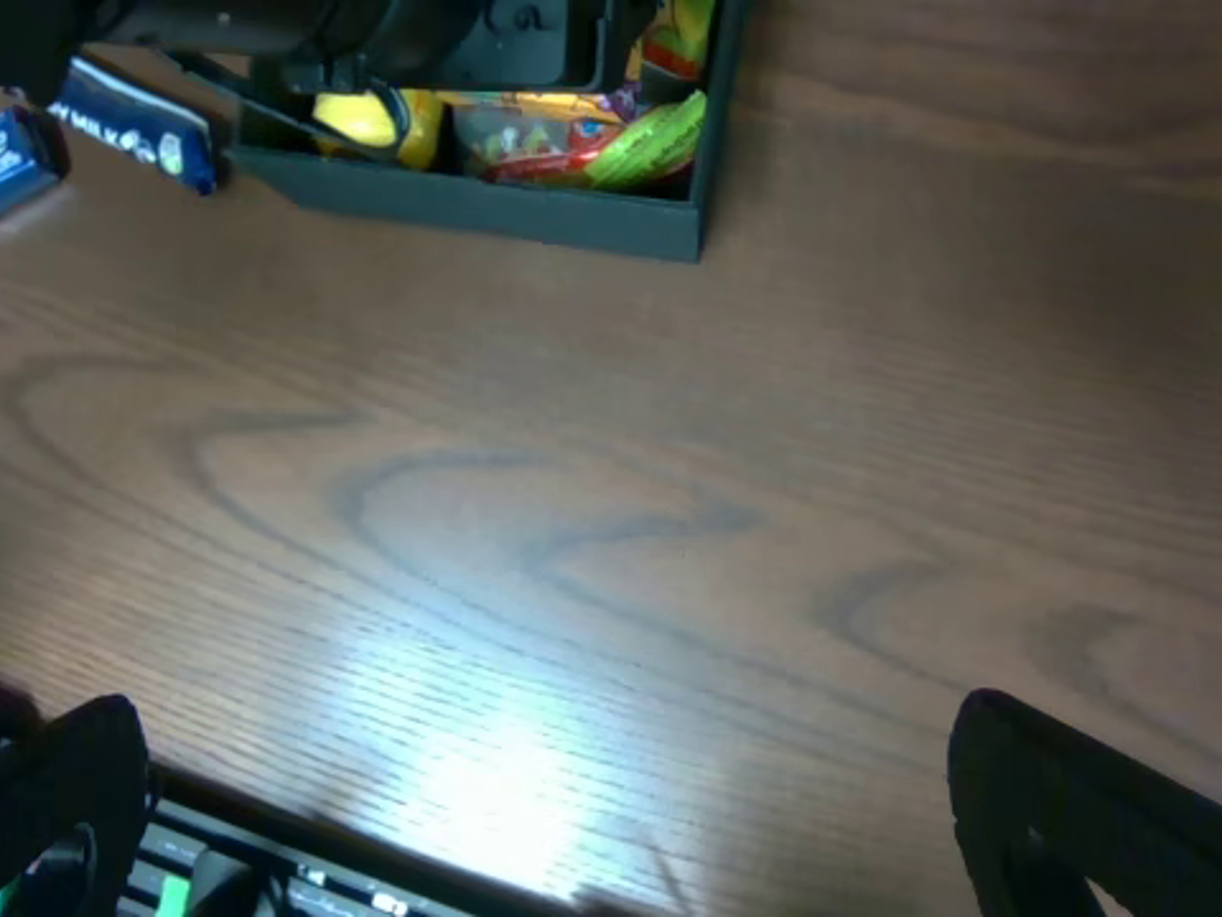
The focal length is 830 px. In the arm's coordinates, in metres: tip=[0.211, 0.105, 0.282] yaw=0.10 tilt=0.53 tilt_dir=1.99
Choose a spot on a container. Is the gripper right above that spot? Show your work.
Container: pixel (490, 197)
Going straight down, the gripper lands at: (652, 573)
Error right in the picture ≈ -0.064 m
Error up in the picture ≈ 0.158 m
Picture right, in the arm's axes = (cos(yaw), sin(yaw)) = (cos(0.10), sin(0.10)) = (0.995, 0.100)
Picture up, in the arm's axes = (-sin(yaw), cos(yaw)) = (-0.100, 0.995)
Move = error right · picture right + error up · picture up = -0.064 · (0.995, 0.100) + 0.158 · (-0.100, 0.995) = (-0.079, 0.151) m
New position = tip + move = (0.211, 0.105) + (-0.079, 0.151) = (0.132, 0.256) m
Distance to move = √((-0.079)² + 0.151²) = 0.170 m
Lined up (within 0.02 m)? 0.170 ≥ 0.02, so no
